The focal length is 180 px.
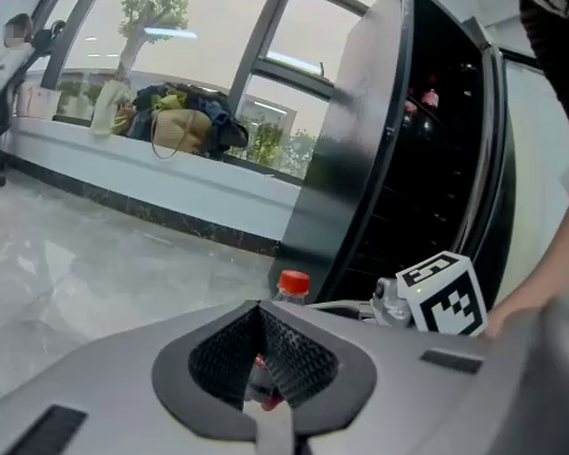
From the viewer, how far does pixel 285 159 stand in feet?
3.673

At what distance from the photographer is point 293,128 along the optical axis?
107.1 centimetres

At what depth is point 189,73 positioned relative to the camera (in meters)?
0.843

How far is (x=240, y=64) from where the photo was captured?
0.823m

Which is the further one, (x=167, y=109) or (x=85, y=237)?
(x=167, y=109)

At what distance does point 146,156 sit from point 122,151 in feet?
0.472

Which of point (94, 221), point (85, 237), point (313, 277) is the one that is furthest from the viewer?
point (94, 221)

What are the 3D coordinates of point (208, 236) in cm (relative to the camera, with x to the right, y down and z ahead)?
(-37.6, 4.6, 86.9)

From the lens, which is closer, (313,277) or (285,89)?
(313,277)

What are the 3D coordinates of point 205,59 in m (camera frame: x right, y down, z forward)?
(-0.469, -1.070, 0.827)

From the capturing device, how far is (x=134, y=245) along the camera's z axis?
57.2 cm

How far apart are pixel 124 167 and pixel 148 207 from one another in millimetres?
239

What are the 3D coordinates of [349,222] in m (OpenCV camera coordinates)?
(0.122, -0.008, 0.344)

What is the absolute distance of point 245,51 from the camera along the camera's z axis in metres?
0.798

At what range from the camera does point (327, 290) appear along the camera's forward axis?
0.367 m

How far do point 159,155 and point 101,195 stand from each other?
0.437m

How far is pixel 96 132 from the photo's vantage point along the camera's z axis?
547mm

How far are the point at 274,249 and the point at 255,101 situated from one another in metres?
0.896

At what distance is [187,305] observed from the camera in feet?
1.459

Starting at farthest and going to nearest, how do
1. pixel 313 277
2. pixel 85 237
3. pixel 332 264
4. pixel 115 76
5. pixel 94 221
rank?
pixel 115 76, pixel 94 221, pixel 85 237, pixel 313 277, pixel 332 264

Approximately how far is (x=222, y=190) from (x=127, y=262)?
19.70 inches

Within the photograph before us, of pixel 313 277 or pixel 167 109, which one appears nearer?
pixel 313 277

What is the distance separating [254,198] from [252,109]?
23.96 inches
